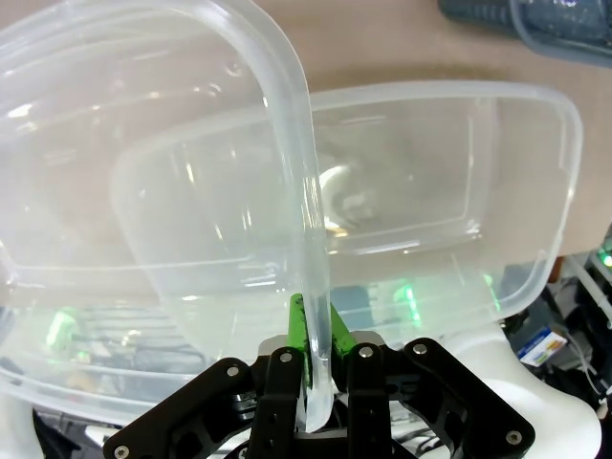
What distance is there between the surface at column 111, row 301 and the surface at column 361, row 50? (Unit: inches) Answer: 12.0
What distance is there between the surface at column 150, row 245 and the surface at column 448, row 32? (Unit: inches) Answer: 11.9
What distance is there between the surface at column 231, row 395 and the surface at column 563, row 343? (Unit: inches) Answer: 68.8
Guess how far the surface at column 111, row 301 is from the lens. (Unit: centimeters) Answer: 28.0
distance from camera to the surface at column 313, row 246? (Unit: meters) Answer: 0.133
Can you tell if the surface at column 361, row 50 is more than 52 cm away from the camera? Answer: no
